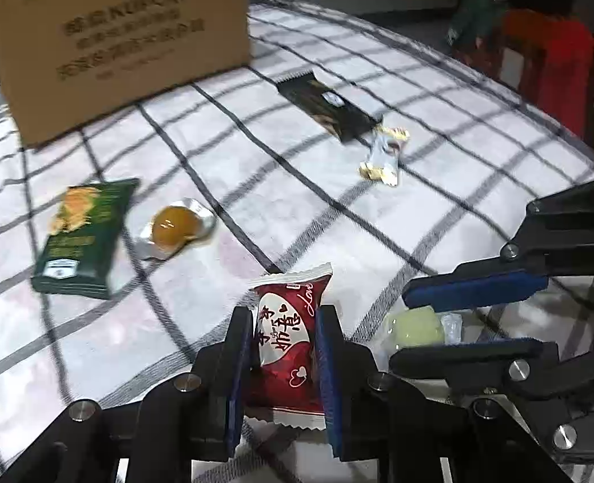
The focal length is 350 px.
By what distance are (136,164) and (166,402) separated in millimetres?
196

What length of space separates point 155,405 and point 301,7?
0.577 meters

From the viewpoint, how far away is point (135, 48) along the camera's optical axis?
23.7cm

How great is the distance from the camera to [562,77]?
1.422 ft

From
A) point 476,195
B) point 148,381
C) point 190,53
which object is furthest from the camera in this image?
point 190,53

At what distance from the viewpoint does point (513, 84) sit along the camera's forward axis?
507 millimetres

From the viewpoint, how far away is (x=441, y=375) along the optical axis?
0.107m

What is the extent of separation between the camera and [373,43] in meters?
0.376

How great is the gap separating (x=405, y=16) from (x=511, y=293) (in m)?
3.283

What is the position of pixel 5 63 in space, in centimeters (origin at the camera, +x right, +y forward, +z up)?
(-21.8, 16.9, 13.2)

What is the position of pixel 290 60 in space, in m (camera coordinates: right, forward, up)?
(-0.006, 0.330, 0.187)

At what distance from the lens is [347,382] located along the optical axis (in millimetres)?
82

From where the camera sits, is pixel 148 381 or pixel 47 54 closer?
pixel 148 381

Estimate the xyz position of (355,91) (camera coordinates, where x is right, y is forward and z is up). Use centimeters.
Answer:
(5.3, 29.2, 13.3)

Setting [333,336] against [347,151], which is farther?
[347,151]

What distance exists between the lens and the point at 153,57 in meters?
0.253

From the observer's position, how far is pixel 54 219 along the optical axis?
17.7cm

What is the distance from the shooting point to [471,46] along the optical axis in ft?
1.549

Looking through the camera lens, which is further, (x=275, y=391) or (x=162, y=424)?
(x=275, y=391)

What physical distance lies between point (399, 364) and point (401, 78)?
11.65 inches

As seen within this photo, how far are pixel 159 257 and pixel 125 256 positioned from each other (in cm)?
2.1

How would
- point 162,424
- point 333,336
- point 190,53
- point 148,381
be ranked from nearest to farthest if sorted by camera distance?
point 162,424 → point 333,336 → point 148,381 → point 190,53

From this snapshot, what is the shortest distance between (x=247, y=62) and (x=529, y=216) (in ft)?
0.966
